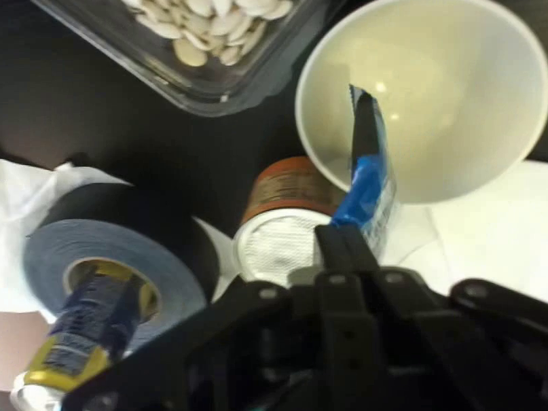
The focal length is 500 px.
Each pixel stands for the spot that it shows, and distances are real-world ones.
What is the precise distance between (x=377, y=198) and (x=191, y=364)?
10.2 centimetres

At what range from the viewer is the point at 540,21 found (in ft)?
0.89

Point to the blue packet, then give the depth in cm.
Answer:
(363, 186), 17.9 cm

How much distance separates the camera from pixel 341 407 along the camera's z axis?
0.251 feet

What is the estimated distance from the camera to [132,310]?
38.4 cm

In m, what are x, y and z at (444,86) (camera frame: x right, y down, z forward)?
(0.093, -0.065, 0.277)

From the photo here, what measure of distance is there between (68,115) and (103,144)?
3.2 cm

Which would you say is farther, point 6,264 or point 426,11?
point 6,264

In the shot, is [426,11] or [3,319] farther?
[3,319]

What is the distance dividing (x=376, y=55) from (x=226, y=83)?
0.08 m

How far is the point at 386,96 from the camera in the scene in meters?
0.29

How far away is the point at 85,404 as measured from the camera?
0.277ft

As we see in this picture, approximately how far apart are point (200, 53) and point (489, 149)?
15.7 centimetres

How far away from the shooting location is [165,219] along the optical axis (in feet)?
1.25

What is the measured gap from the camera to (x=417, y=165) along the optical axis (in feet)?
0.94

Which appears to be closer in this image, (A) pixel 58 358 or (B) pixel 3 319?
(A) pixel 58 358

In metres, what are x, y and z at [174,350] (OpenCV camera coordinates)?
(-0.020, 0.029, 0.099)

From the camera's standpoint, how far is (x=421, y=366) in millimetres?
101
